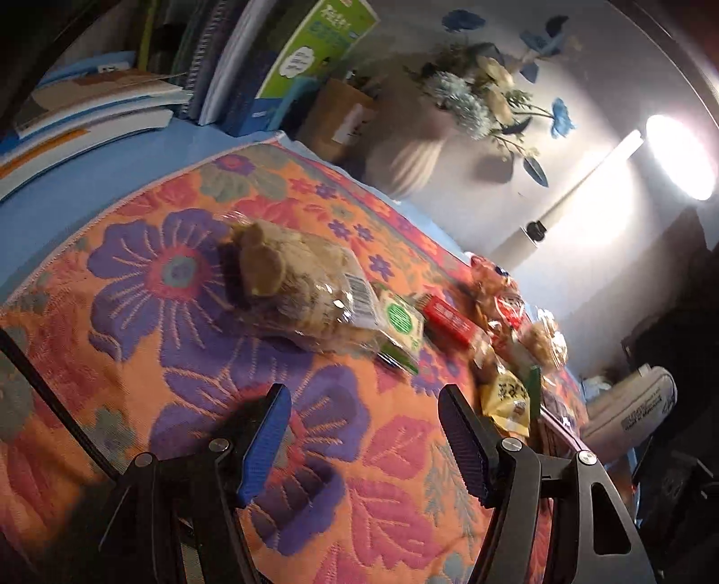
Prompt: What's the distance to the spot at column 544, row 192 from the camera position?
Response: about 37.8 cm

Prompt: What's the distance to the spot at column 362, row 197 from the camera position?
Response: about 31.0 cm

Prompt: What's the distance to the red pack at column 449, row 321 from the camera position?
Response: about 22.8 cm

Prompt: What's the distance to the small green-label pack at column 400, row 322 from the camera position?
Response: about 18.8 cm

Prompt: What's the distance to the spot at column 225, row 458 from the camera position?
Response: about 6.8 cm

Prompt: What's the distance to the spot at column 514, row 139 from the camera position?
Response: about 31.8 cm

